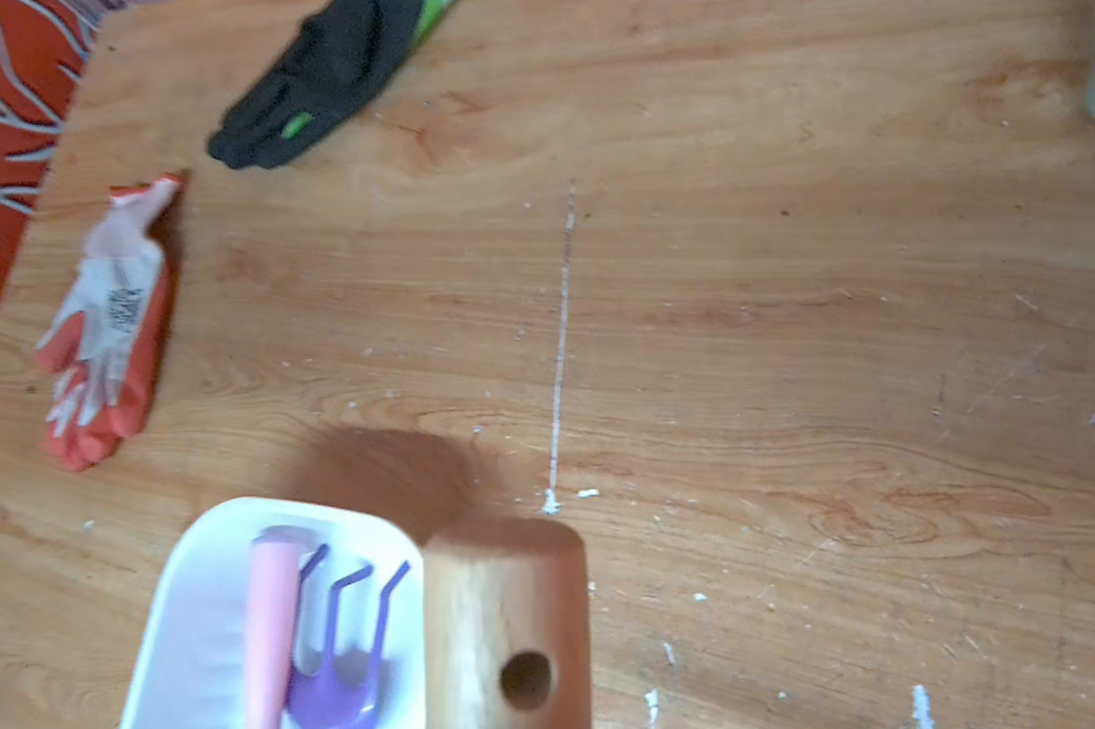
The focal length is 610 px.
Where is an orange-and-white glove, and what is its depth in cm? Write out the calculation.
Location: (100, 341)
Endpoints: (75, 470), (128, 188)
Size in pixels = sqrt((128 - 75)^2 + (470 - 188)^2) = 287 px
Physical size: about 21.3 cm
Distance from the camera = focal length * physical size / size in pixels = 610 * 21.3 / 287 = 45.3 cm
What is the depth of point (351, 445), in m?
0.365
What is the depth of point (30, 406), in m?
0.499
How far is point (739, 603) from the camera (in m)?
0.265
